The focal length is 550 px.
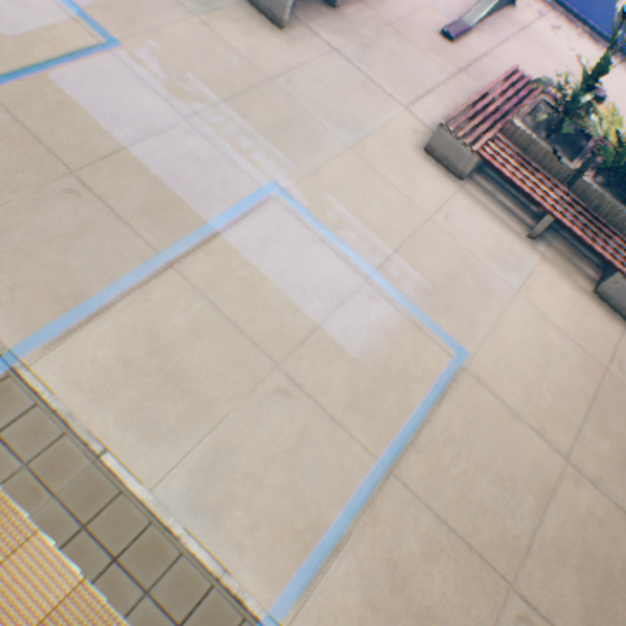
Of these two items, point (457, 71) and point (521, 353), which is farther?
point (457, 71)

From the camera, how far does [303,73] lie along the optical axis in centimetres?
788

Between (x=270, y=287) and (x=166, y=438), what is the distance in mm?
1786

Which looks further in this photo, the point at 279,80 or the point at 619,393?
the point at 279,80

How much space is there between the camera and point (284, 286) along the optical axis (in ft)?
20.4

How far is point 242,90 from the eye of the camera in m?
7.39

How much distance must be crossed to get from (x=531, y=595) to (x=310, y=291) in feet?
12.0

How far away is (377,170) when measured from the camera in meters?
7.38

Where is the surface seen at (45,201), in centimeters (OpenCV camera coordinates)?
(-264, -117, 595)

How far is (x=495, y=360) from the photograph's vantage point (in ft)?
21.2

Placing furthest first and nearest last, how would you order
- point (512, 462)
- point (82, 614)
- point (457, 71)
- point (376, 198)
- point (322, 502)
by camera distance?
point (457, 71), point (376, 198), point (512, 462), point (322, 502), point (82, 614)

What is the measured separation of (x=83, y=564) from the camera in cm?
476

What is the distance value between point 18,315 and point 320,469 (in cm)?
302

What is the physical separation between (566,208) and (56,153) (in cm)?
631

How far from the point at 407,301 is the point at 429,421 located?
1.40 metres

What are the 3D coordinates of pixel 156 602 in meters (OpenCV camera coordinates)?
(-1.10, 2.10, 4.76)

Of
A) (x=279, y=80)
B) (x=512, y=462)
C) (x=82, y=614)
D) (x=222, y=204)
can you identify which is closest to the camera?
(x=82, y=614)

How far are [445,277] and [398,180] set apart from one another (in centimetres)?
157

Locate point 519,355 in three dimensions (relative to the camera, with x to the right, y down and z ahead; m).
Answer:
(2.53, 0.50, 6.59)

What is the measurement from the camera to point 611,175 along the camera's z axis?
7351 millimetres

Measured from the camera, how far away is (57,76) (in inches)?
264

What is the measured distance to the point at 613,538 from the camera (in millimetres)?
5832

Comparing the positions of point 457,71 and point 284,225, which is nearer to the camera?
point 284,225
